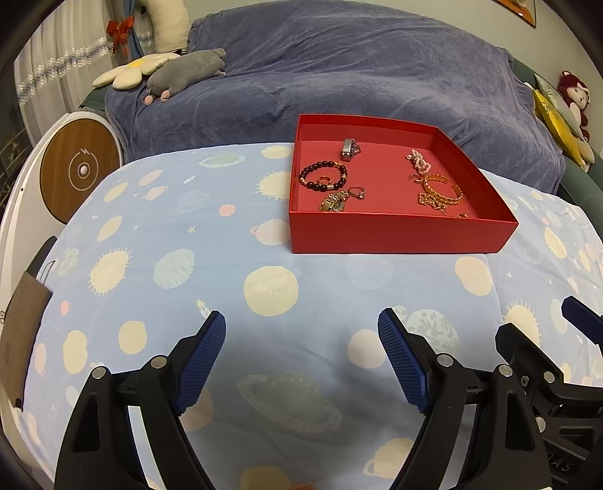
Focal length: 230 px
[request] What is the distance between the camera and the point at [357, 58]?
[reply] 784 mm
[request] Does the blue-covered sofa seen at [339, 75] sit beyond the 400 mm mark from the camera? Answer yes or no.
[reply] yes
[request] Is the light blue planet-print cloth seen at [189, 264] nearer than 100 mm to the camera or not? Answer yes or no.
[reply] no
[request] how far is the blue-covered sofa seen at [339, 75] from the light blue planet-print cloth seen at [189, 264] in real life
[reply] 942 mm
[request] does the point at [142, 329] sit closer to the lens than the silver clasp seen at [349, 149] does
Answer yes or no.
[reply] yes
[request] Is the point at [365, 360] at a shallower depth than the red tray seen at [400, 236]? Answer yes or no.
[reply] yes
